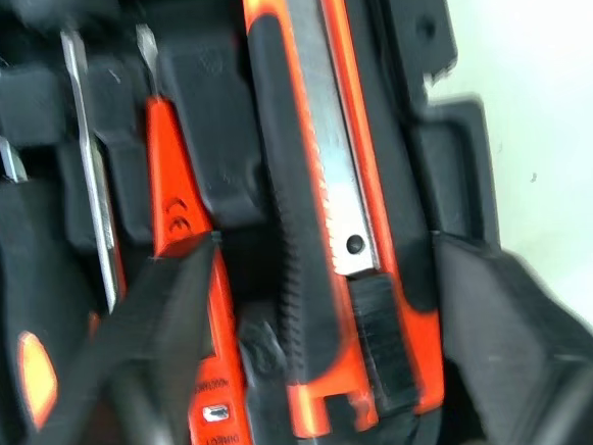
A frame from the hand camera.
> How far from the camera would you say the utility knife at column 318, row 213 is?
It's roughly 9.7 cm from the lens.
> Which is nearest the camera out of the spot at pixel column 560, row 339 and the spot at pixel column 546, row 240?
The closer one is the spot at pixel column 560, row 339.
> Calculate the distance from the utility knife at column 318, row 213 to the spot at pixel column 548, row 197.
~6.4 cm
